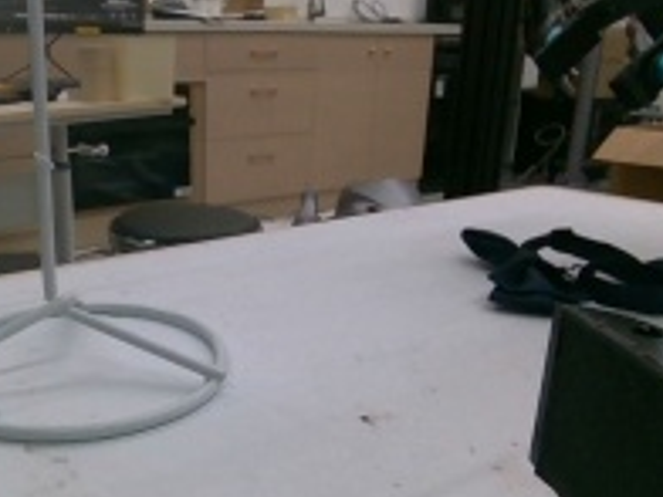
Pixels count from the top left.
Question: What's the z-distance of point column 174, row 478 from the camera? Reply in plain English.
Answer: The depth at point column 174, row 478 is 22.6 cm.

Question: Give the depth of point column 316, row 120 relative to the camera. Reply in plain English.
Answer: From the look of it, point column 316, row 120 is 336.4 cm from the camera.

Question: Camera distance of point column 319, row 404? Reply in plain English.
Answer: Relative to the camera, point column 319, row 404 sits at a depth of 28.6 cm.

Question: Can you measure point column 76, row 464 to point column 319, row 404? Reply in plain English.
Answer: Taking depth into account, point column 76, row 464 and point column 319, row 404 are 9.9 cm apart.

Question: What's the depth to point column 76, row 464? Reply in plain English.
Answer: Point column 76, row 464 is at a depth of 22.7 cm.

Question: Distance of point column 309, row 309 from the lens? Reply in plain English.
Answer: The depth at point column 309, row 309 is 39.0 cm.

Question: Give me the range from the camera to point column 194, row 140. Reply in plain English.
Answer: The distance from the camera to point column 194, row 140 comes out to 297.3 cm.

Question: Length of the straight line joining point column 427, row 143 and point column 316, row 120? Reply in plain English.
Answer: Measured in 3D, the distance from point column 427, row 143 to point column 316, row 120 is 76.1 cm.

